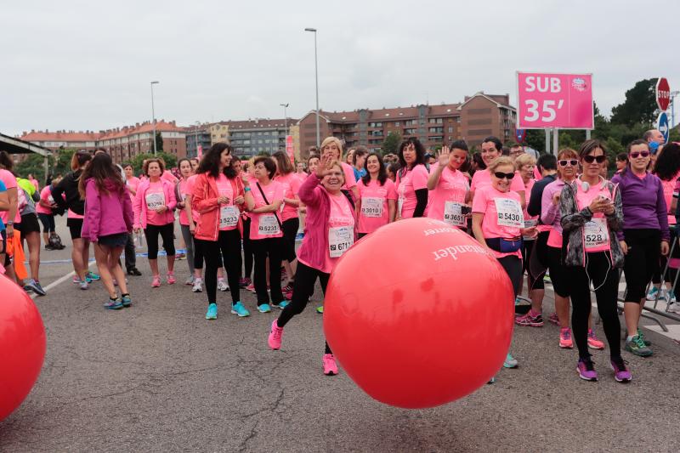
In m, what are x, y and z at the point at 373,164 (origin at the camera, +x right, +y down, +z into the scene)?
(0.46, -0.85, 7.59)

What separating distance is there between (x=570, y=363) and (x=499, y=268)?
8.02 ft

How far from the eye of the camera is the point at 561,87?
13516 mm

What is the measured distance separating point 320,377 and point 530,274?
320 cm

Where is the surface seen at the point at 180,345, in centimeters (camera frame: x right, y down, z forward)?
(-166, 124, 579)

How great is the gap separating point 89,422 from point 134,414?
298 mm

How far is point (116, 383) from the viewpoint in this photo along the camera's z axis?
4.69 m

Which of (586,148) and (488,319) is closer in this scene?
(488,319)

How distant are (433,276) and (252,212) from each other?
4629 mm

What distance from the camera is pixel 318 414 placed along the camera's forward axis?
3.93 meters

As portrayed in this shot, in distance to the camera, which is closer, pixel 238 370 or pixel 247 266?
pixel 238 370

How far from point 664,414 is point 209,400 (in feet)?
10.8

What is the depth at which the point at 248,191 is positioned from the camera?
7.14 m

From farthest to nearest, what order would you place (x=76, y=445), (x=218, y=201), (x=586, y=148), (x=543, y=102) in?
(x=543, y=102), (x=218, y=201), (x=586, y=148), (x=76, y=445)

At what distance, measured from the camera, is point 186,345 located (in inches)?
228

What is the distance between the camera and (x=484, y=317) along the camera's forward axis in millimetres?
2914

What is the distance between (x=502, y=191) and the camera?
503 cm

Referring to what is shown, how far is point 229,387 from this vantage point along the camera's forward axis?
4512 millimetres

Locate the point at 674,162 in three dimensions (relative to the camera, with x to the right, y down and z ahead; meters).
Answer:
(3.94, -0.75, 6.53)

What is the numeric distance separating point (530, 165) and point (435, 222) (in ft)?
12.3

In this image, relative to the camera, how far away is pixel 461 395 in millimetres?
3117

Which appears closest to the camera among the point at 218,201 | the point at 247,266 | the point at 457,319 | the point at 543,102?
the point at 457,319

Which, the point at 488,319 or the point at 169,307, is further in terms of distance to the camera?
the point at 169,307
